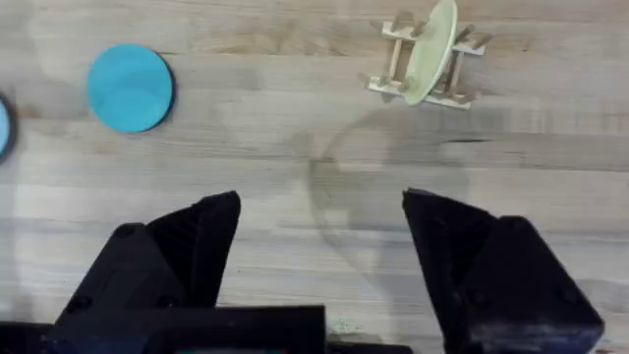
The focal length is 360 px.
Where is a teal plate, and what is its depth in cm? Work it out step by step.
Position in the image: (130, 87)
Edges: (131, 43), (131, 133)
Size in pixels = 133 - 43 = 90 px
Actual size ~ 11.6 cm
Depth = focal length * actual size / size in pixels = 360 * 11.6 / 90 = 46.4 cm
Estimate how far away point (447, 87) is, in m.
0.452
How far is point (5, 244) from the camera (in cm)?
50.3
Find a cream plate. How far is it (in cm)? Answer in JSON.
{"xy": [432, 48], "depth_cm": 37.2}
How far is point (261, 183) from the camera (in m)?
0.478
